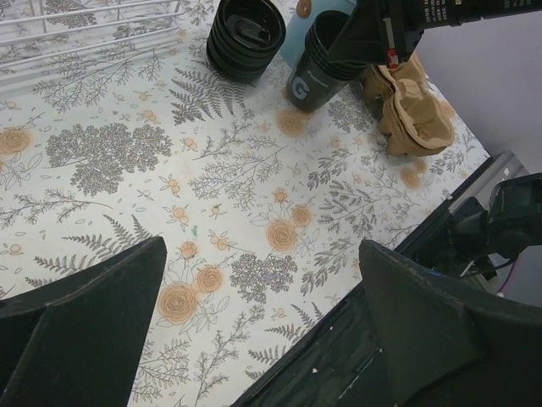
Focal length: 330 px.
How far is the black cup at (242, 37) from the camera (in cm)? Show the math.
Physical span ~ 8.7 cm
Opposite edges: (211, 27), (278, 49)
Span in pixels = sqrt((278 - 211)**2 + (49 - 27)**2) = 71 px
Distance = focal length * physical span / span in pixels = 330 * 8.7 / 71 = 40.4 cm
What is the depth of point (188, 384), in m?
0.321
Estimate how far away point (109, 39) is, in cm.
42.5
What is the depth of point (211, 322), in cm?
34.9
